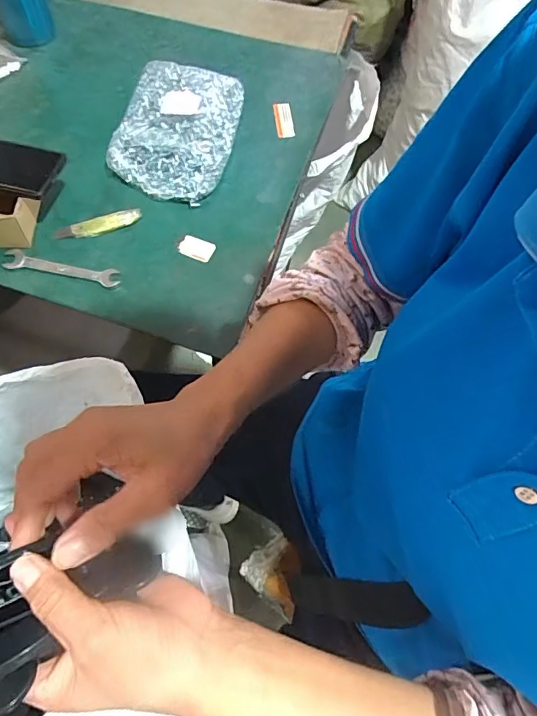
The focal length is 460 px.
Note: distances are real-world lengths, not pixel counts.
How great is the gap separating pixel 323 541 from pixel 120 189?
0.493 meters

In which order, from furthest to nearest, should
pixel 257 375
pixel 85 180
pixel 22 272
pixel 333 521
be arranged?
1. pixel 85 180
2. pixel 22 272
3. pixel 333 521
4. pixel 257 375

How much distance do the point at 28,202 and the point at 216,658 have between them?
1.556 ft

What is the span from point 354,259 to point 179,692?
11.78 inches

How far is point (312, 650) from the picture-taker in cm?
28.2

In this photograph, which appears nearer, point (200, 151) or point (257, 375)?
point (257, 375)

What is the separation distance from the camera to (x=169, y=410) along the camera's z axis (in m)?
0.290

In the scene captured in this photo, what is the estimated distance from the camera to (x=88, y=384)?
43.8 centimetres

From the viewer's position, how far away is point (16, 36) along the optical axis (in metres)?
0.668

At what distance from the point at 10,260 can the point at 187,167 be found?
252 millimetres

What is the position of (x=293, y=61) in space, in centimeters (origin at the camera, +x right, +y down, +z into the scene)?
(3.9, -51.0, 77.5)

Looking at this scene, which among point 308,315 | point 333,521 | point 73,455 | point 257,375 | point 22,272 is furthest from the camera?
point 22,272

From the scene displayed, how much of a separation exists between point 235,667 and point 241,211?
0.504 meters

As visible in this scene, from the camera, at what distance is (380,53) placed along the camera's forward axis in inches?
58.26

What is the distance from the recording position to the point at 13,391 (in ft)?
1.402

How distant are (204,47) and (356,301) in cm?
66.7

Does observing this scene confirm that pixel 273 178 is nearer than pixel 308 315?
No

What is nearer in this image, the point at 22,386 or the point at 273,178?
the point at 22,386

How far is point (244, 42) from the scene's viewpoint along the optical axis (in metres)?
0.807

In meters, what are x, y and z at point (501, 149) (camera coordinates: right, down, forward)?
(0.104, -0.095, 0.216)

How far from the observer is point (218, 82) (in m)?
0.648

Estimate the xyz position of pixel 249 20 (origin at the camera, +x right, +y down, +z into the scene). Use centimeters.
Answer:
(-3.8, -61.7, 81.6)

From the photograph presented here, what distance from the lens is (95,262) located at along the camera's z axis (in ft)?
1.720
